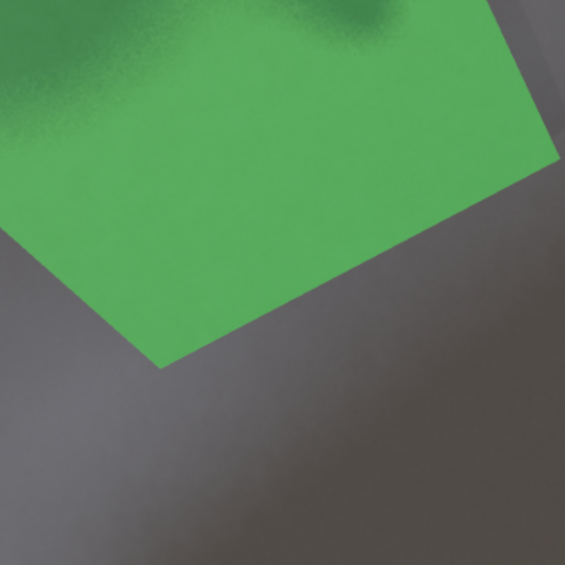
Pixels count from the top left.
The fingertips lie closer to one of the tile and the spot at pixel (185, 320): the tile.
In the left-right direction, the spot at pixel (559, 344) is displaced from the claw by 74 mm right.
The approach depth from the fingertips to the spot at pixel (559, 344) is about 107 mm.
